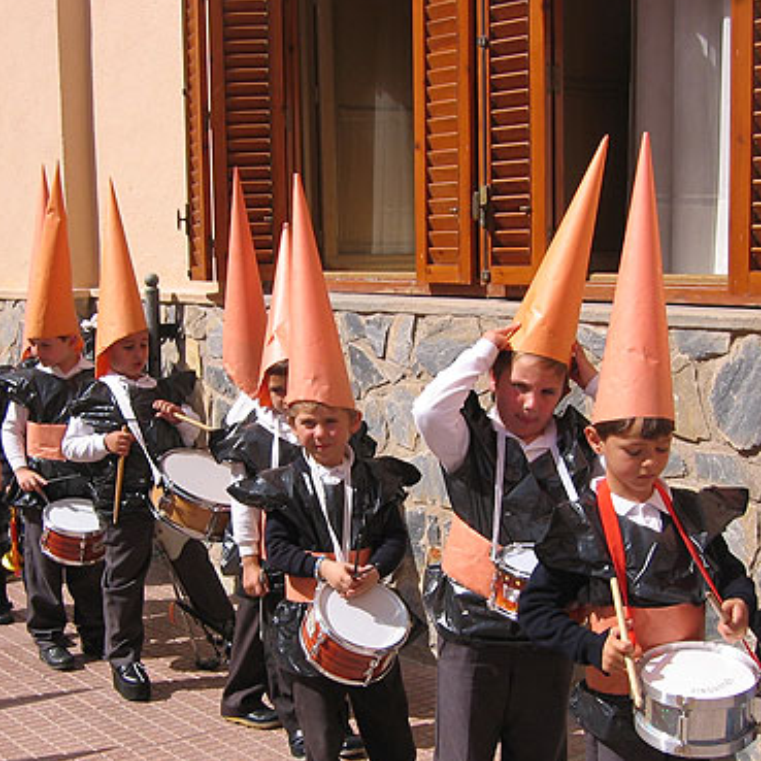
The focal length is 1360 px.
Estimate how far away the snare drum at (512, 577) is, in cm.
385.7
